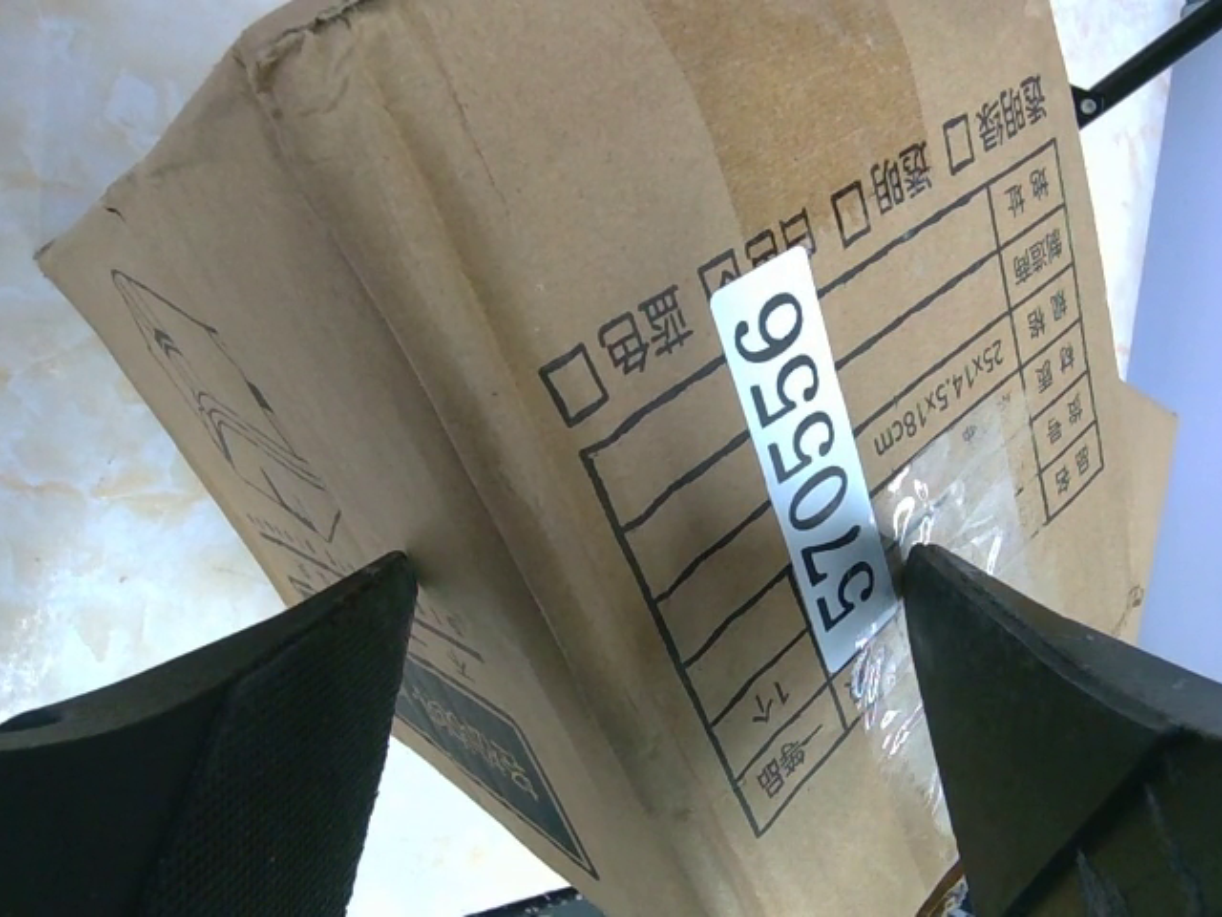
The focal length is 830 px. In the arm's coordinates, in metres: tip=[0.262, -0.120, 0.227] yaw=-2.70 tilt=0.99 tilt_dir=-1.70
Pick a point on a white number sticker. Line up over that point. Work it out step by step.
White number sticker: pixel (804, 459)
Where the gripper would land: (663, 565)
Offset right in the picture ≈ 0.004 m
Offset up in the picture ≈ 0.022 m
Picture right, in the arm's axes = (cos(yaw), sin(yaw)) = (cos(-2.70), sin(-2.70)) = (-0.904, -0.427)
Picture up, in the arm's axes = (-sin(yaw), cos(yaw)) = (0.427, -0.904)
Move = offset right · picture right + offset up · picture up = 0.004 · (-0.904, -0.427) + 0.022 · (0.427, -0.904) = (0.006, -0.022) m
Goal = tip + move = (0.262, -0.120) + (0.006, -0.022) = (0.268, -0.142) m
Distance to move = √(0.006² + (-0.022)²) = 0.023 m
Lined up to begin with (within 0.02 m)? 0.023 ≥ 0.02, so no
